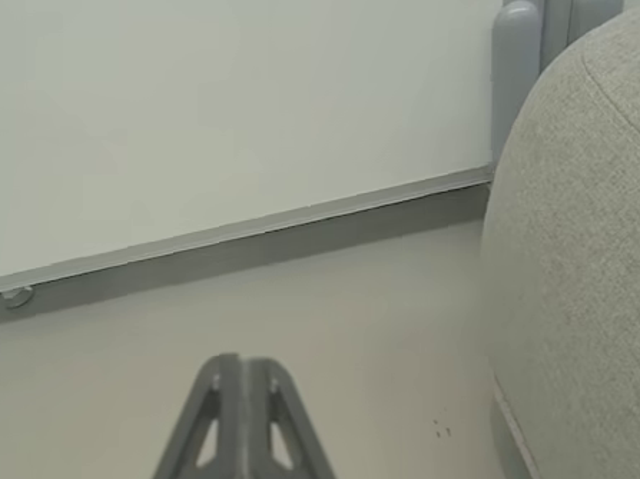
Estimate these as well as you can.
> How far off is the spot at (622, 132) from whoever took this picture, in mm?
approx. 334mm
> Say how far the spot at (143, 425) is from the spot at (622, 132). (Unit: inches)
approx. 19.2in
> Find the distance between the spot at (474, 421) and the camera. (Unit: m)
approx. 0.604m
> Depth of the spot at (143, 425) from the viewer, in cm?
approx. 64.7cm
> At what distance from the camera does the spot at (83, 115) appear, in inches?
approx. 25.2in
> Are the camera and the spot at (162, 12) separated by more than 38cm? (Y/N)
Y
